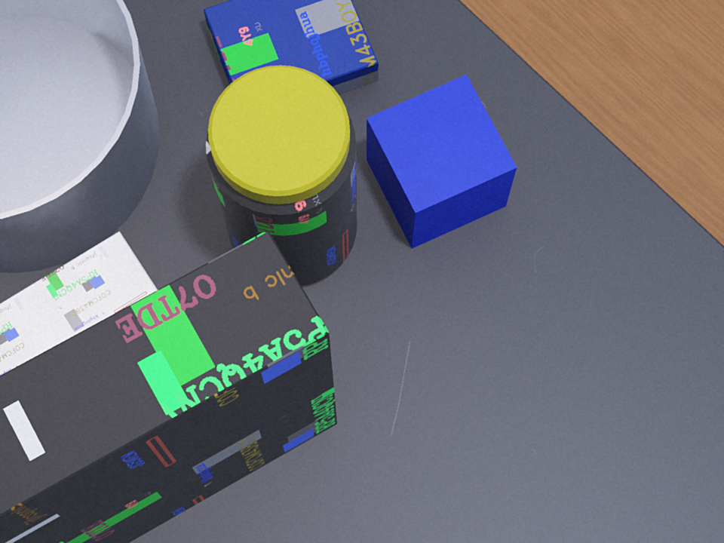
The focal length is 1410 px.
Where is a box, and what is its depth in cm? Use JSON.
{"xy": [293, 39], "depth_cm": 82.6}
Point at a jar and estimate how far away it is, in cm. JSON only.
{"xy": [286, 167], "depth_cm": 67.2}
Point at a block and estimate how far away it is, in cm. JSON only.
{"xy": [439, 161], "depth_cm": 76.5}
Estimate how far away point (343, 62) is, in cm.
82.2
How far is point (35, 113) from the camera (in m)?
0.836
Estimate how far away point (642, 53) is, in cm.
170.4
